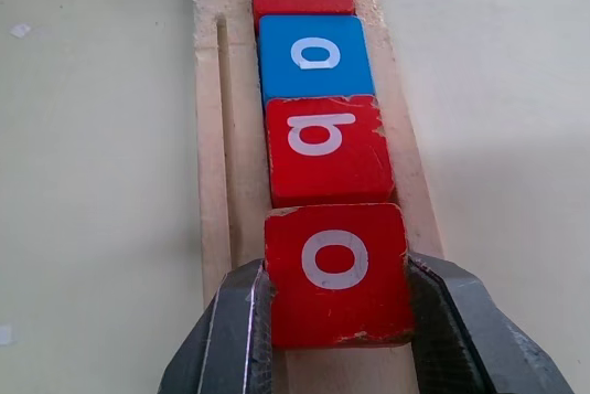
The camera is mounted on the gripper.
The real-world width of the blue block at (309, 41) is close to 3.0cm.
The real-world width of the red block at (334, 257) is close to 2.8cm.
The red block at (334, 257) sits 9.4cm from the camera.
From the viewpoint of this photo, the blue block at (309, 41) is 12.1cm away.
